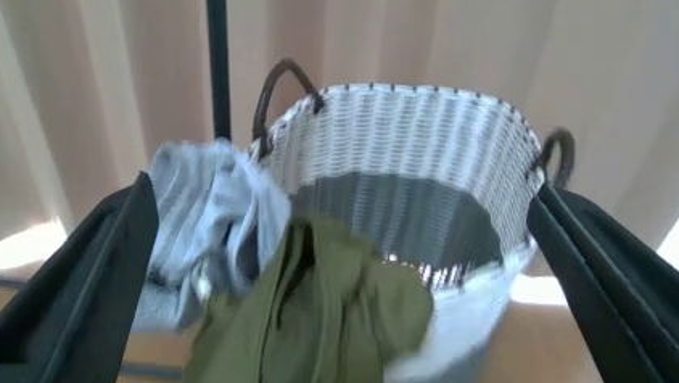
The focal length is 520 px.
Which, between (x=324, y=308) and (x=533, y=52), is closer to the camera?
(x=324, y=308)

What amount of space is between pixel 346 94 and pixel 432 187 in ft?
0.69

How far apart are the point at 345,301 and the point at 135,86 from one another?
0.60 meters

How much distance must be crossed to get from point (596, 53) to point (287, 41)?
0.50 meters

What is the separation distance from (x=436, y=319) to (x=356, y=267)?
0.10 m

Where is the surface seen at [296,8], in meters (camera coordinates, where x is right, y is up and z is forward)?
(-0.062, 0.266, 0.783)

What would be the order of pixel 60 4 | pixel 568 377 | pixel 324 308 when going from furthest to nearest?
pixel 568 377, pixel 60 4, pixel 324 308

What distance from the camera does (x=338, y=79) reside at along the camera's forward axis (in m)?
0.85

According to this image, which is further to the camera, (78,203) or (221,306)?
(78,203)

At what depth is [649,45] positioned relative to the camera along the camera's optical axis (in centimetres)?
87.6

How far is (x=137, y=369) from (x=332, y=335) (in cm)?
54.9

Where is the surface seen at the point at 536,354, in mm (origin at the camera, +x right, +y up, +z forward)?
(362, -301, 964)

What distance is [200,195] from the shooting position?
449 millimetres

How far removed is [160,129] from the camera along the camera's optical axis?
886mm

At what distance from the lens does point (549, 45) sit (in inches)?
34.04

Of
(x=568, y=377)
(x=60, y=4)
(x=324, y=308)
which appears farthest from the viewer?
(x=568, y=377)

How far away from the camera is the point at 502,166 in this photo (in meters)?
0.76

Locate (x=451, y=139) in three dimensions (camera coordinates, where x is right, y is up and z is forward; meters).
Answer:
(0.169, 0.077, 0.811)

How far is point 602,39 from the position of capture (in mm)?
871

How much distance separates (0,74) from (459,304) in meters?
0.78

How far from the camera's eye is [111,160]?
2.956 ft

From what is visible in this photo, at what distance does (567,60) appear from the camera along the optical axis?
88.5 cm

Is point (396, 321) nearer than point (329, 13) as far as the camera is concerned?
Yes
